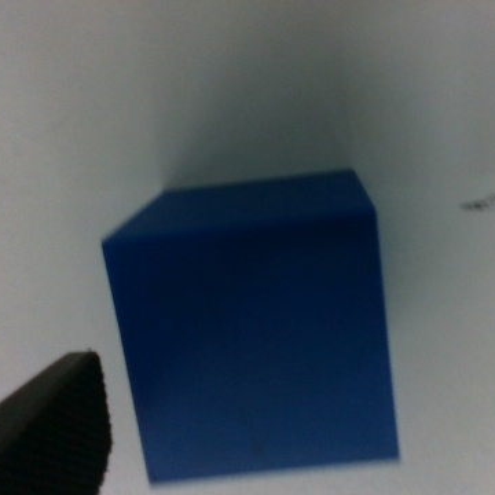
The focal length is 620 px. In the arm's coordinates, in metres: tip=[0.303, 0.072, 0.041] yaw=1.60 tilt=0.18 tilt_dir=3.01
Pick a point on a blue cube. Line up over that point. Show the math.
Blue cube: pixel (252, 330)
Spot straight below the gripper: (317, 400)
Offset right in the image ≈ -0.013 m
Offset up in the image ≈ 0.015 m
Image right, in the arm's axes = (cos(yaw), sin(yaw)) = (cos(1.60), sin(1.60)) = (-0.029, 1.000)
Image up, in the arm's axes = (-sin(yaw), cos(yaw)) = (-1.000, -0.029)
Move = offset right · image right + offset up · image up = -0.013 · (-0.029, 1.000) + 0.015 · (-1.000, -0.029) = (-0.015, -0.013) m
New position = tip + move = (0.303, 0.072) + (-0.015, -0.013) = (0.288, 0.059) m
Distance to move = √((-0.015)² + (-0.013)²) = 0.01985 m
Lined up to begin with (within 0.02 m)? 0.01985 < 0.02, so yes
